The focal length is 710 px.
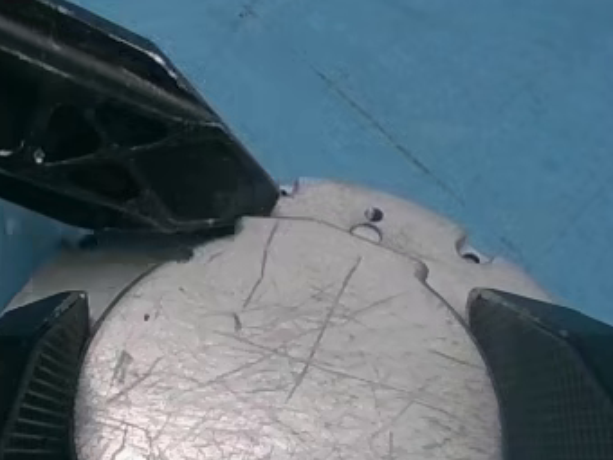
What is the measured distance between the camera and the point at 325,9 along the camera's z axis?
24.5 centimetres

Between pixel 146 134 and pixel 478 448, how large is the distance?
0.060 m

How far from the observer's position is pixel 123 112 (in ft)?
0.312

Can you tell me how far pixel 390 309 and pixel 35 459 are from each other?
0.174 feet

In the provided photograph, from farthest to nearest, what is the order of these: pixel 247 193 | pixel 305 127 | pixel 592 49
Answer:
pixel 592 49, pixel 305 127, pixel 247 193

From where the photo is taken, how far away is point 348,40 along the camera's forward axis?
0.775ft

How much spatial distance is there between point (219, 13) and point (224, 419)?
0.568 ft

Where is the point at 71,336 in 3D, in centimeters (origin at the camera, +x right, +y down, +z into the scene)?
(-3.1, 1.4, 9.1)

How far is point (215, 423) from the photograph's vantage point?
8.9 cm

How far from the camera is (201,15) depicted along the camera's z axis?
0.231 m

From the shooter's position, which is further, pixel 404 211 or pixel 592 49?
pixel 592 49

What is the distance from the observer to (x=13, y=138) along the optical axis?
93 mm

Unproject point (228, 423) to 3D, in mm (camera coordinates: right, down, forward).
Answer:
(-10, 24, 89)

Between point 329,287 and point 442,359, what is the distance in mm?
19

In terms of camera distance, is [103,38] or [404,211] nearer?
[103,38]

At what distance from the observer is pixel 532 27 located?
26.5 cm

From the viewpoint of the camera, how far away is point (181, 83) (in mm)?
104

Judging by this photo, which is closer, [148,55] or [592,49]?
[148,55]

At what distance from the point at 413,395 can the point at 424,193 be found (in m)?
0.109

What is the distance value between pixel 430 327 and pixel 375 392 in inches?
0.54

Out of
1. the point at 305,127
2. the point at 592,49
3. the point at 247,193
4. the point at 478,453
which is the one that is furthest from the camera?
the point at 592,49

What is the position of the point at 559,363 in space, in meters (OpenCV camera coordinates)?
(0.029, 0.015, 0.086)

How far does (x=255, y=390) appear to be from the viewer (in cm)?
9.3
